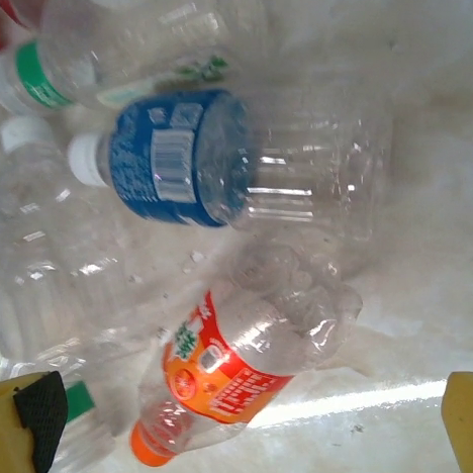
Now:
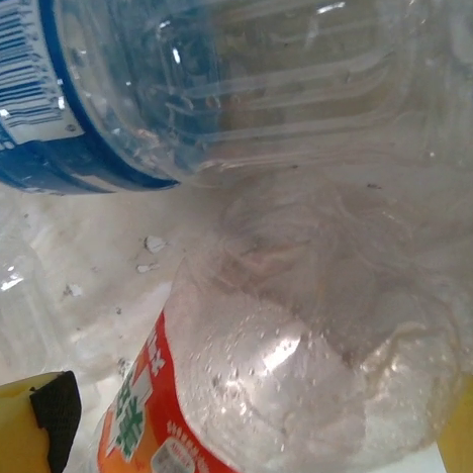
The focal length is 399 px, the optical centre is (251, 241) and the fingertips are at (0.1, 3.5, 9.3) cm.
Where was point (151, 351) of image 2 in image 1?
[201, 308]
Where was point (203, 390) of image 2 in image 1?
[231, 325]
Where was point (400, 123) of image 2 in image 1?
[323, 218]
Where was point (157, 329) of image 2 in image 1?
[206, 299]
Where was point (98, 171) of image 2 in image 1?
[193, 216]
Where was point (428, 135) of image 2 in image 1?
[334, 224]
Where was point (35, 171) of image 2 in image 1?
[160, 211]
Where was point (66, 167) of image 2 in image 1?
[178, 212]
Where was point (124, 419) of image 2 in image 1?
[183, 343]
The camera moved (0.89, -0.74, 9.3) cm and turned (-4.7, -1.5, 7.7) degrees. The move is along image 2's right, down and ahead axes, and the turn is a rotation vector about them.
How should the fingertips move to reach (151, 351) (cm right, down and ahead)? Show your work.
Same point in image 1: (201, 308)
Lens distortion: small
Corrected for the turn = (201, 308) rotated by (4.7, 1.5, -7.7) degrees = (219, 280)
Disparity in y = 280 - 351 = -71 px
Pixels from centre = 280 - 241 = 39 px
Depth = (focal length · move down - pixels from centre · move ahead) / disparity = (399 · (-0.74) - 39 · 9.3) / (-71) = (-295.26 - 362.7) / (-71) = -657.96 / (-71) = 9.3 cm
Right of the camera = (x - centre x) · depth / focal length = (151 - 251) · 9.3 / 399 = -2.3 cm
Down from the camera = (y - centre y) · depth / focal length = (351 - 241) · 9.3 / 399 = 2.6 cm
Offset = (right, down, depth) - fingertips = (-2.3, 2.6, 9.3) - (0.1, 3.5, 9.3) = (-2.4, -0.9, 0.0) cm
Between the fingers? maybe
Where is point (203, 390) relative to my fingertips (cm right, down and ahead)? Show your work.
Same point in image 1: (231, 325)
Lens distortion: small
Corrected for the turn = (231, 325) rotated by (4.7, 1.5, -7.7) degrees = (251, 293)
Disparity in y = 293 - 390 = -97 px
Pixels from centre = 293 - 241 = 52 px
Depth = (focal length · move down - pixels from centre · move ahead) / disparity = (399 · (-0.74) - 52 · 9.3) / (-97) = (-295.26 - 483.6) / (-97) = -778.86 / (-97) = 8.0 cm
Right of the camera = (x - centre x) · depth / focal length = (203 - 251) · 8.0 / 399 = -1.0 cm
Down from the camera = (y - centre y) · depth / focal length = (390 - 241) · 8.0 / 399 = 3.0 cm
Offset = (right, down, depth) - fingertips = (-1.0, 3.0, 8.0) - (0.1, 3.5, 9.3) = (-1.1, -0.5, -1.3) cm
Between the fingers? maybe
